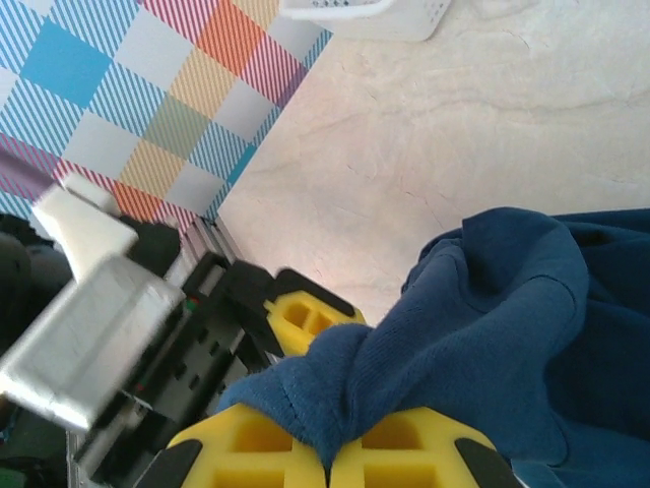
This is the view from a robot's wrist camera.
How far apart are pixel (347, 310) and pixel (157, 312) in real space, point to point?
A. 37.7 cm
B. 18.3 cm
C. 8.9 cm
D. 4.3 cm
C
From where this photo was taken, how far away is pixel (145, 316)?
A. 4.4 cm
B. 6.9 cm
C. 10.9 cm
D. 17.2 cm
C
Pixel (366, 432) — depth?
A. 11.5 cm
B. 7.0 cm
B
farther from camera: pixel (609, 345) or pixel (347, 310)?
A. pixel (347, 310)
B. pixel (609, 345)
B
